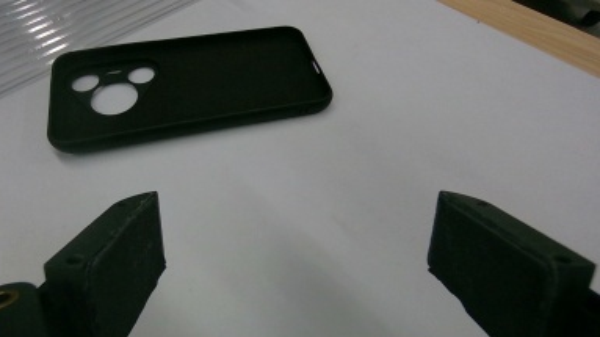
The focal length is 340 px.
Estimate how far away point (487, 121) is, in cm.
21.3
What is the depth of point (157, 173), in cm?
18.8
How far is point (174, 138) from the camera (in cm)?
20.0
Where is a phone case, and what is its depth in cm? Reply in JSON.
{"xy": [195, 80], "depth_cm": 22.4}
